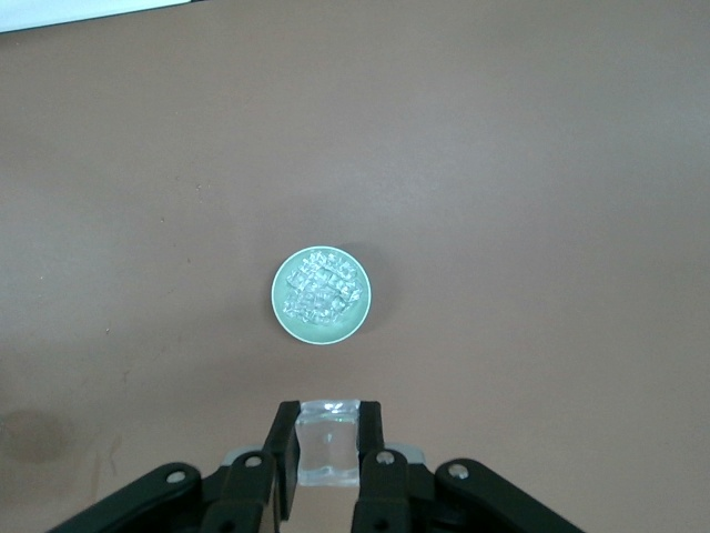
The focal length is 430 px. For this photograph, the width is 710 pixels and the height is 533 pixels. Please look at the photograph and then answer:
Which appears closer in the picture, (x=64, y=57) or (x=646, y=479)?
(x=64, y=57)

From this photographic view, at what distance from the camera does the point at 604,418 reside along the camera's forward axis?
0.658m

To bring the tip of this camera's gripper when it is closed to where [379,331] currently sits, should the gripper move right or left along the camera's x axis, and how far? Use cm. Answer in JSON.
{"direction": "right", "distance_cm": 4.4}

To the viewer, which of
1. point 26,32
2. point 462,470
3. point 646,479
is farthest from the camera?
point 646,479

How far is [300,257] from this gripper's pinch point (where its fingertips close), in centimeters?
43.7

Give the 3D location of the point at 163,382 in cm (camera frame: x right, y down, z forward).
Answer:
(-28.7, 16.9, 63.3)

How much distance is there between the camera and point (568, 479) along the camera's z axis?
0.664m

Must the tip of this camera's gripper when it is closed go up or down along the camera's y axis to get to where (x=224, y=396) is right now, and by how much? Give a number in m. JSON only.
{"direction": "down", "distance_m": 0.132}

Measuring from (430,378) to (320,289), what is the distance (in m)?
0.215

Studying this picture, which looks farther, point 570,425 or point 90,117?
point 570,425

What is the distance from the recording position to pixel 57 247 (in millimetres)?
613

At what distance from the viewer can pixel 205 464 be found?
644 millimetres

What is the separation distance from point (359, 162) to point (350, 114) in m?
0.069

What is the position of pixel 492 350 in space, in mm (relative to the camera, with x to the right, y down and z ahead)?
(202, 123, 644)

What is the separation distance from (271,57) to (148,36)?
174 mm

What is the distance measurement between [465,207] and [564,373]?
0.296 metres

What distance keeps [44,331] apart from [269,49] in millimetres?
521

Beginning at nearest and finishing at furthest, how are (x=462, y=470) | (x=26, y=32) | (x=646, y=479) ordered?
(x=462, y=470)
(x=26, y=32)
(x=646, y=479)

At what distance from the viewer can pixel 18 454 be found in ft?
2.082

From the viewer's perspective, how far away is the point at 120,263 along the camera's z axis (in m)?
0.618

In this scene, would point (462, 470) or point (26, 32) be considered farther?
point (26, 32)

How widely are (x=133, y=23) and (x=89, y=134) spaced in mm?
167

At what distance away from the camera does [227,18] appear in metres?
0.597

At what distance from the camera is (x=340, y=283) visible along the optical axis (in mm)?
606

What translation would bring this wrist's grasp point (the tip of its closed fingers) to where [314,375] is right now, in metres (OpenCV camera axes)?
(-0.053, 0.100, 0.474)

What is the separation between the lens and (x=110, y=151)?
0.606 metres

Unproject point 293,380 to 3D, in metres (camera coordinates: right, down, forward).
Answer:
(-0.095, 0.166, 0.638)
